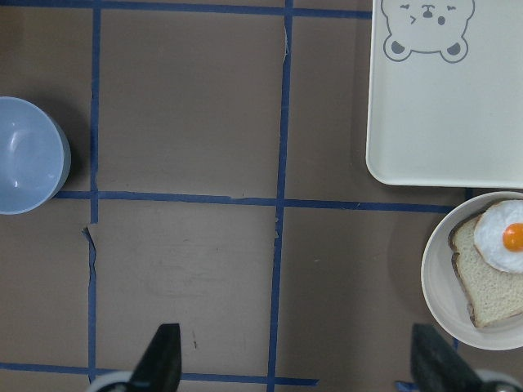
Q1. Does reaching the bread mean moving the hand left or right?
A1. The bread? right.

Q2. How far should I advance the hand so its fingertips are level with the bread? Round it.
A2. Around 31 cm forward.

